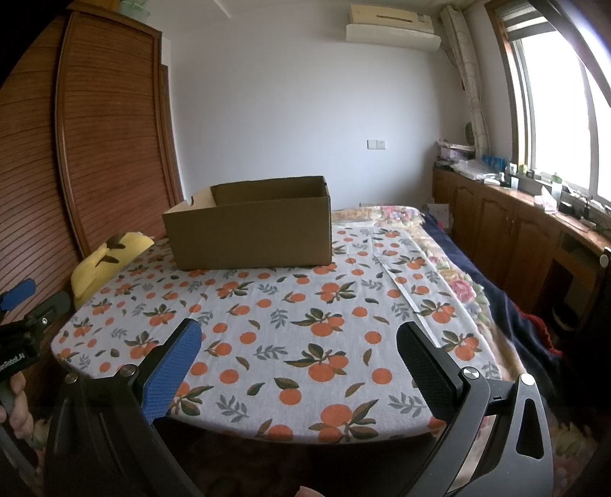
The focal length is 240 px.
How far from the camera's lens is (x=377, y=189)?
6.920 ft

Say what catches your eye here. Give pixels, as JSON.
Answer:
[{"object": "floral bedspread", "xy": [439, 267]}]

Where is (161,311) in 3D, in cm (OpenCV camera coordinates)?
(-21.9, 9.2, 32.2)

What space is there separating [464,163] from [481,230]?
2.035 ft

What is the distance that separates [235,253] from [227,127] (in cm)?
202.0

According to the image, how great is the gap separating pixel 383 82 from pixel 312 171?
3.687ft

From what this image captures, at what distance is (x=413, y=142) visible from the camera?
185.7cm

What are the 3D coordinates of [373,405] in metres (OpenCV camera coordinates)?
(0.068, 0.139, 0.176)

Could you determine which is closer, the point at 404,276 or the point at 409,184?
the point at 404,276

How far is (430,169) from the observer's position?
6.377 ft

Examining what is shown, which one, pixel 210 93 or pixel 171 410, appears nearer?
pixel 171 410

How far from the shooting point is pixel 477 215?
131.6cm

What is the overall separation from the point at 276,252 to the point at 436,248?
2.754 feet

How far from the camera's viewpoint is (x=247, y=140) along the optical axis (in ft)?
6.545

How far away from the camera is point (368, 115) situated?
180.1 centimetres

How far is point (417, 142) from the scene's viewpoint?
72.75 inches

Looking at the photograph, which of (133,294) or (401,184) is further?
(401,184)

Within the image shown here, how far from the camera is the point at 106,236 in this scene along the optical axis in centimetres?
74.1
